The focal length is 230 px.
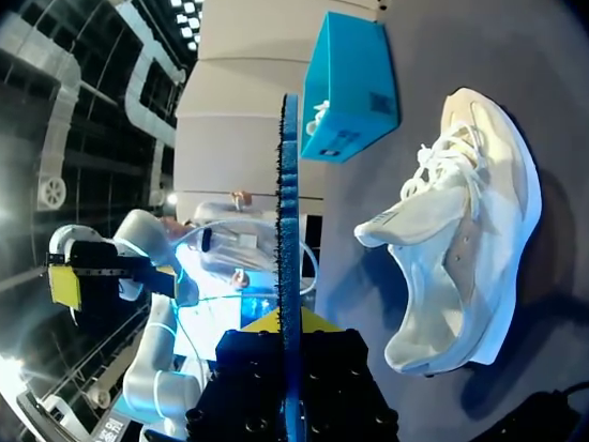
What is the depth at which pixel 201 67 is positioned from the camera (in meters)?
1.73

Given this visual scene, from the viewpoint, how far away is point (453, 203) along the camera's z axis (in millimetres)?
128

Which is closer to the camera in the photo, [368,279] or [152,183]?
[368,279]

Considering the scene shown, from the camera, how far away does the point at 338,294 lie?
0.67m

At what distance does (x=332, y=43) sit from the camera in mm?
348

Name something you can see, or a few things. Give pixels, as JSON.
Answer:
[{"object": "insole", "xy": [287, 219]}]

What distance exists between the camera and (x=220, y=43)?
5.438 feet

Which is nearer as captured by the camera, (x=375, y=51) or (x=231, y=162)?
(x=375, y=51)

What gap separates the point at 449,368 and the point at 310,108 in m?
0.78

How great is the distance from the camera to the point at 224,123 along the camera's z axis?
171.5 cm

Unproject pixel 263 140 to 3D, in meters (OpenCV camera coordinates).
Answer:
(-0.254, -0.673, 1.796)

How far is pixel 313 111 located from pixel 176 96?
667.8cm

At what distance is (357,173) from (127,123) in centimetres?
591.7

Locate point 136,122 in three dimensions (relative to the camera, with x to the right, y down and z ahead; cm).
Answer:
(-399.1, -253.0, 429.4)

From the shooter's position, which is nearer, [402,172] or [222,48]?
[402,172]

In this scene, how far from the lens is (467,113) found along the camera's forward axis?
0.14 meters

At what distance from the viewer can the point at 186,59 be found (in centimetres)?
477.6

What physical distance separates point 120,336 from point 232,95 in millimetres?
6510
